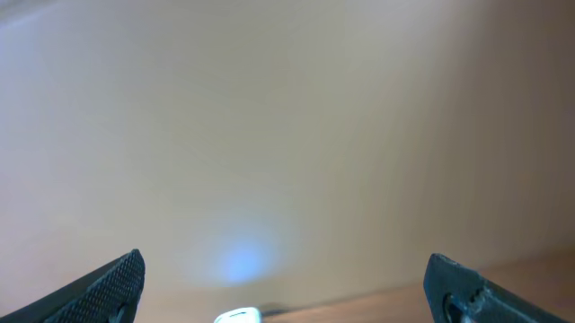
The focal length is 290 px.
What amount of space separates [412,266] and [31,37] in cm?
82.1

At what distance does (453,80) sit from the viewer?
469 mm

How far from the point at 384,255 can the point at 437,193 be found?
0.170m

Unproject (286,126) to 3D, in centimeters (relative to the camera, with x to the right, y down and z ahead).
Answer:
(0.3, -5.9, 51.0)

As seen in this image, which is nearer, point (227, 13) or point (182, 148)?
point (227, 13)

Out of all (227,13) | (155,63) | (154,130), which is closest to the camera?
(227,13)

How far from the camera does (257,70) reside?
1.562 ft

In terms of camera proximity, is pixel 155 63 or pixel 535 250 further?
pixel 535 250

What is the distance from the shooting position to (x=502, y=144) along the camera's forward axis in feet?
1.655

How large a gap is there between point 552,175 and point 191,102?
657mm

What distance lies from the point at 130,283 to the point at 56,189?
2.103 feet

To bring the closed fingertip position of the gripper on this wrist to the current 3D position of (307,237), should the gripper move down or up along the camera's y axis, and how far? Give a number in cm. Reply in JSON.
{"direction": "down", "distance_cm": 12.3}

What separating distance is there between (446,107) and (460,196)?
0.180 m

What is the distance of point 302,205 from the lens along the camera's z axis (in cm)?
57.1

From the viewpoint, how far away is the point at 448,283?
3.20 inches

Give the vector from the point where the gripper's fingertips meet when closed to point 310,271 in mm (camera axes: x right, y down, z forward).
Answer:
(56, 207, 541)

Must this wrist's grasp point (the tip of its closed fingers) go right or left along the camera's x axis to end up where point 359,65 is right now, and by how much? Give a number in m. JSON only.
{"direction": "right", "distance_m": 0.121}

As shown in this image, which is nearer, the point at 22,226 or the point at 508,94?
the point at 508,94

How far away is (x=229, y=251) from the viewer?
2.043 feet

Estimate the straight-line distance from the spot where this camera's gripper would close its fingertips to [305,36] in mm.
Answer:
428

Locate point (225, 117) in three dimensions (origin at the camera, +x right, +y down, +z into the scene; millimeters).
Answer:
(-104, -76, 509)

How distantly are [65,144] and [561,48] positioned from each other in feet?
2.788

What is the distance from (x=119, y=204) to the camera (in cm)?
58.5

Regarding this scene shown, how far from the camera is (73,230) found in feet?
2.025

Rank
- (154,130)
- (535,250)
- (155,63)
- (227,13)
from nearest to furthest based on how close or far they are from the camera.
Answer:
1. (227,13)
2. (155,63)
3. (154,130)
4. (535,250)

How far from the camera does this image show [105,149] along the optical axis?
53.9 centimetres

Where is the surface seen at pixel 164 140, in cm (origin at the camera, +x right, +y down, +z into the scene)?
(-21.9, -3.7, 53.1)
